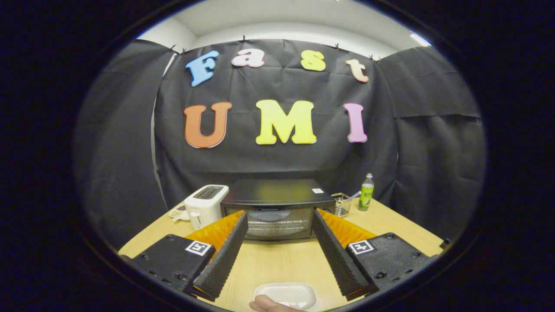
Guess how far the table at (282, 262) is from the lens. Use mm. 302 mm.
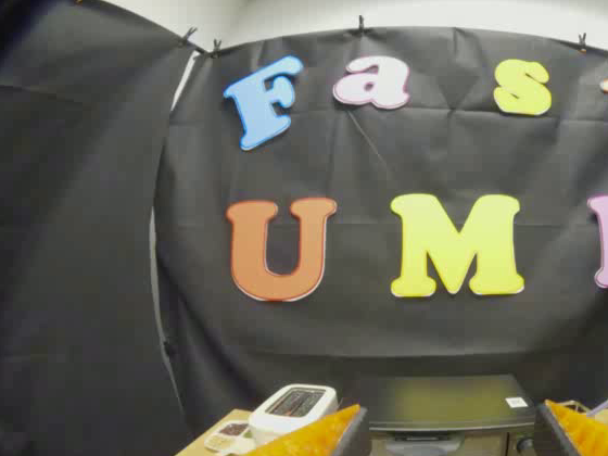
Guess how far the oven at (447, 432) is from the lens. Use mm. 379 mm.
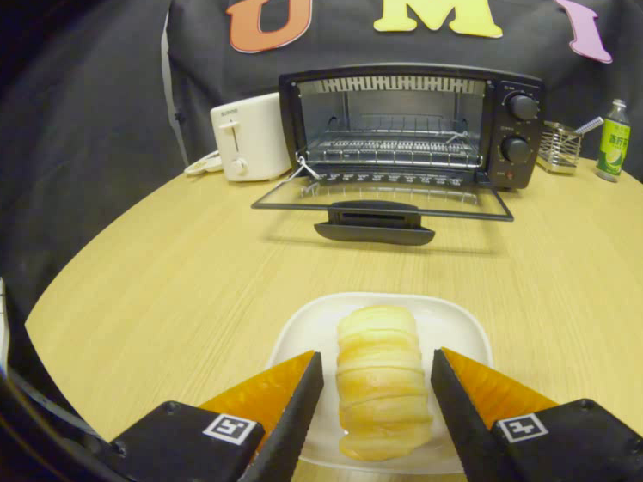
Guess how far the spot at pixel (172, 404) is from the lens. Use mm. 73 mm.
